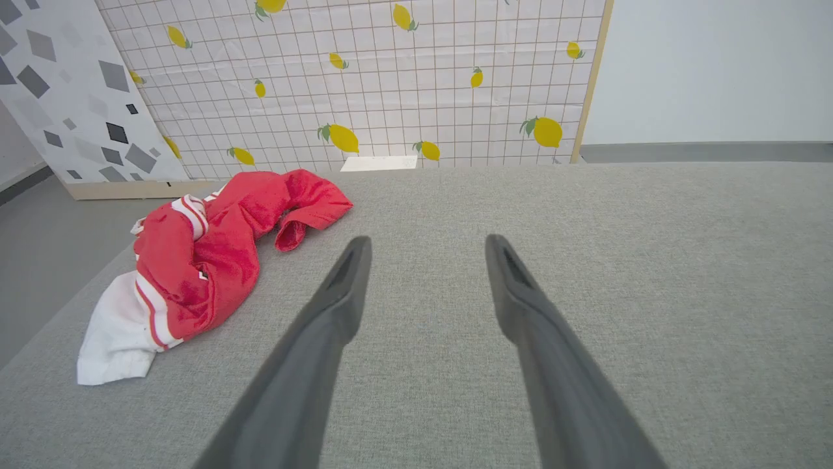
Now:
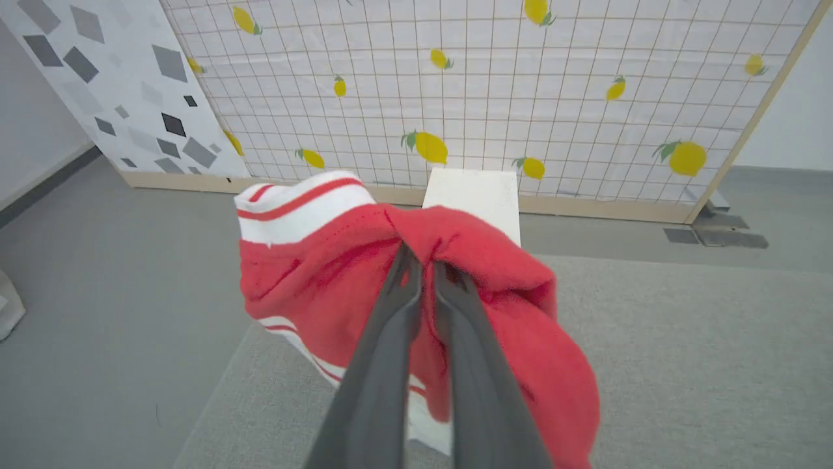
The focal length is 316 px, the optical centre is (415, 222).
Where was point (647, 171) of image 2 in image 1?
[519, 146]
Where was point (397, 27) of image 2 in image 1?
[300, 37]
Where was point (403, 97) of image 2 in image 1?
[313, 94]
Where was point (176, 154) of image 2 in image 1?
[119, 161]
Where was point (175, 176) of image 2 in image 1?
[118, 185]
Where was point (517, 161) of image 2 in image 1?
[415, 146]
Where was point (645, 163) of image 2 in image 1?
[516, 139]
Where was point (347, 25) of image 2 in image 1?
[260, 36]
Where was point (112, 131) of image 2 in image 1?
[59, 143]
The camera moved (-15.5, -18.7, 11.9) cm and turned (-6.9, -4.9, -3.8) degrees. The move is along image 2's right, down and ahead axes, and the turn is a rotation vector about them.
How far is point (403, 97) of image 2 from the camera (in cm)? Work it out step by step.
In image 1: (313, 94)
Lens distortion: small
Corrected for the turn = (313, 94) rotated by (6.9, 4.9, 3.8) degrees = (347, 45)
Disparity in x = 347 − 403 = -56 px
Pixels from centre = 347 − 415 = -68 px
Depth = (focal length × move right − pixels from centre × move ahead) ÷ disparity = (316 × (-15.5) − (-68) × 11.9) ÷ (-56) = (-4898 − (-809.2)) ÷ (-56) = -4088.8 ÷ (-56) = 73.0 cm
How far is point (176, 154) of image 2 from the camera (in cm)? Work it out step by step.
In image 1: (119, 161)
Lens distortion: too large to triangulate
Estimated depth ≈ 98.8 cm
